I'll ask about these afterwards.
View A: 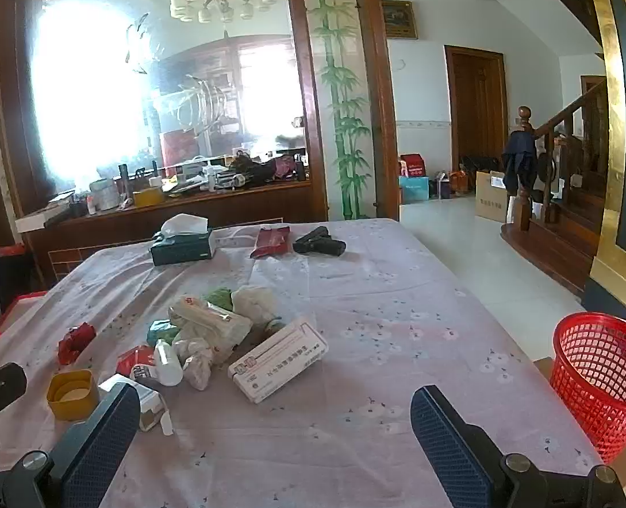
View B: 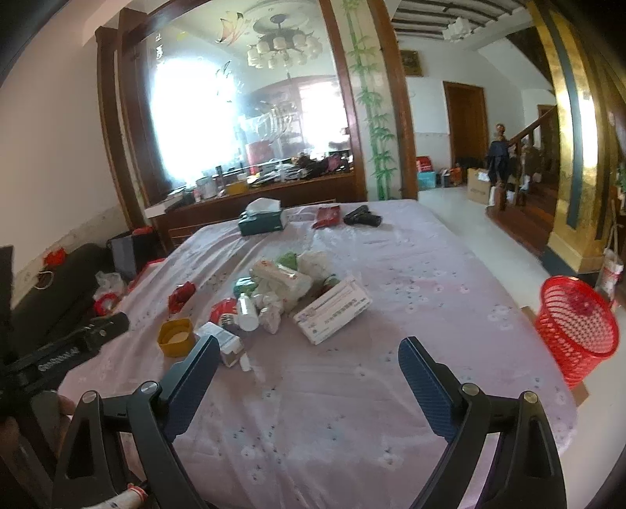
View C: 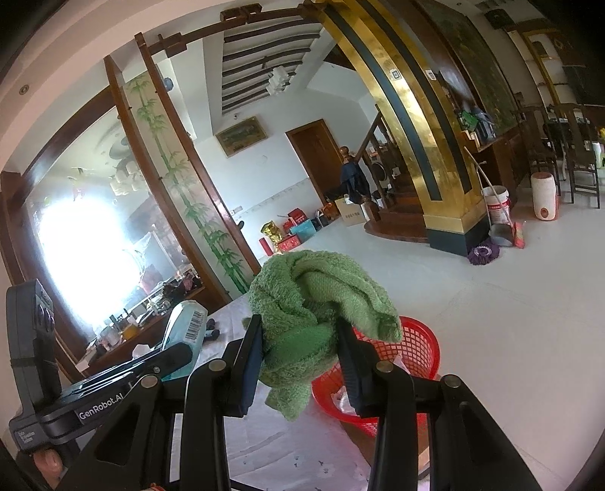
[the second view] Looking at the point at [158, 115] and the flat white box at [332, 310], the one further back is the point at [158, 115].
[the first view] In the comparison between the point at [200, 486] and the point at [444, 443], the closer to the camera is the point at [444, 443].
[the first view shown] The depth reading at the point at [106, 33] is 44.2 inches.
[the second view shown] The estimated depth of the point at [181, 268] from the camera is 25.6 inches.
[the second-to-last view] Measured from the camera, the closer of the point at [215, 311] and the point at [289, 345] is the point at [289, 345].
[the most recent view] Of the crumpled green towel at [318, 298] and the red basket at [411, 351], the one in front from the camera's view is the crumpled green towel.
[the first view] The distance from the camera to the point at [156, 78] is 48.7 inches.
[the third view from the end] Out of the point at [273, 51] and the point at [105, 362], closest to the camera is the point at [105, 362].
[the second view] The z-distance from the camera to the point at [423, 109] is 135.6 inches.
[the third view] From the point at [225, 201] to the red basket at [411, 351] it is 183.6 inches.
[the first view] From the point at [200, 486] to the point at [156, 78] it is 57.8 inches.
